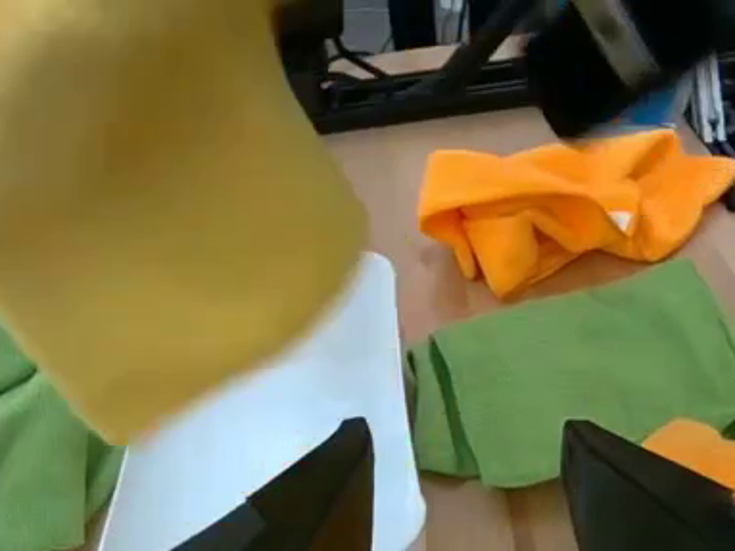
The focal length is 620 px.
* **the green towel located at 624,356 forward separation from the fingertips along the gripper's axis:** 26.7 centimeters.
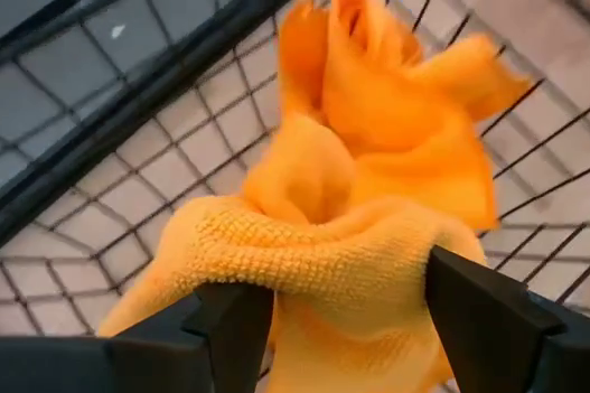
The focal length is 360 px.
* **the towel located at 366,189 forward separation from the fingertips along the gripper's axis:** 10.6 centimeters.
